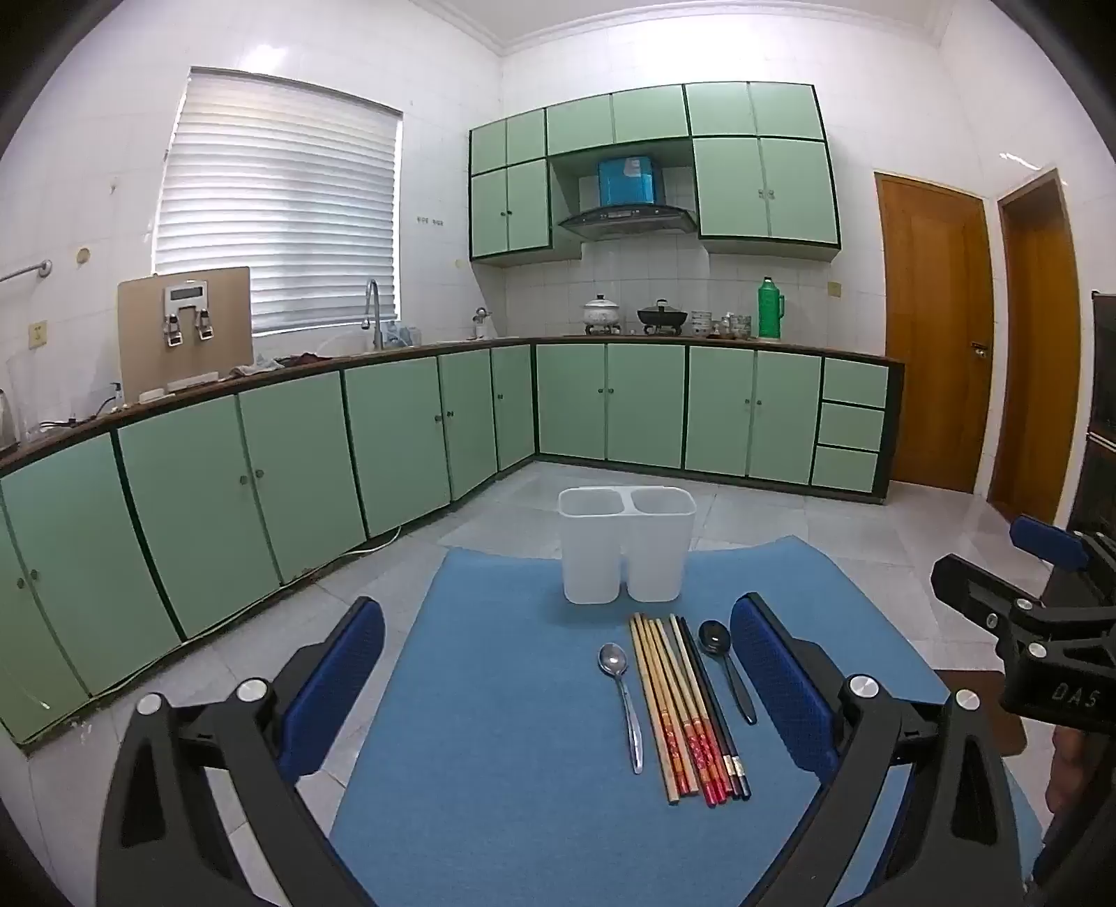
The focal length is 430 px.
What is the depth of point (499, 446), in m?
2.346
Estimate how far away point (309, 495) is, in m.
1.324
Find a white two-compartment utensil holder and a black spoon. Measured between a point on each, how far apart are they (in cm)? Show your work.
White two-compartment utensil holder: pixel (624, 544), depth ≈ 45.6 cm
Black spoon: pixel (726, 667), depth ≈ 37.2 cm
Gap in the image plane ≈ 15.1 cm
Depth gap = 45.6 - 37.2 = 8.4 cm
Total distance = sqrt(gap in the image plane^2 + depth gap^2) = sqrt(15.1^2 + 8.4^2) = 17.3 cm
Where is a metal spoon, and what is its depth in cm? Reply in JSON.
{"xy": [624, 700], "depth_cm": 34.5}
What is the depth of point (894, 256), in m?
1.748
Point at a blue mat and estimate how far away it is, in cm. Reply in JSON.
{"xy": [501, 731], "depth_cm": 31.5}
